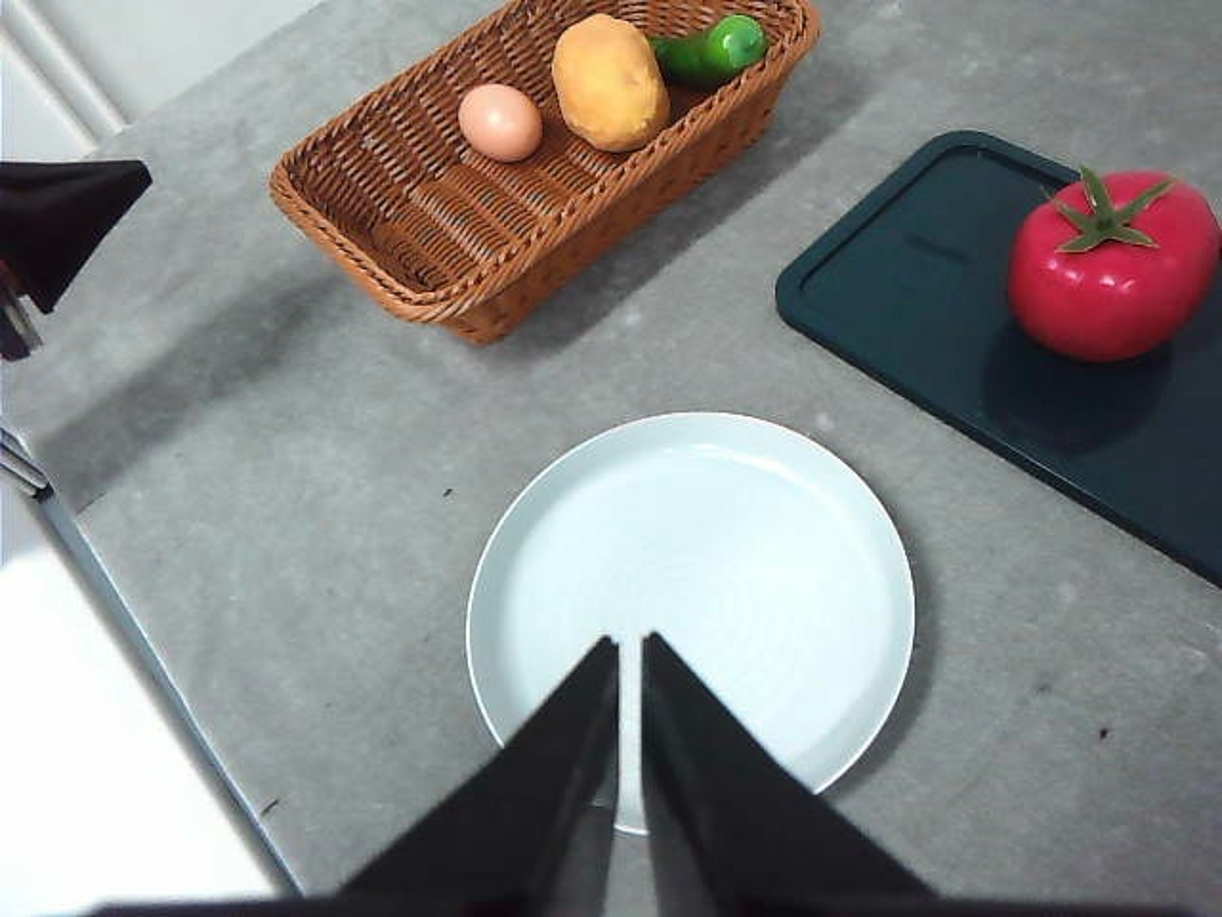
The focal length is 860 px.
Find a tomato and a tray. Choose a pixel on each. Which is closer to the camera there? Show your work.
Tomato: pixel (1112, 268), depth ≈ 34.5 cm
Tray: pixel (955, 287), depth ≈ 43.3 cm
Compare the depths: 34.5 < 43.3
Closer to the camera: tomato
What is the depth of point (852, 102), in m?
0.529
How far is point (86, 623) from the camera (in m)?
0.443
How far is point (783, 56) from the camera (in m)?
0.463
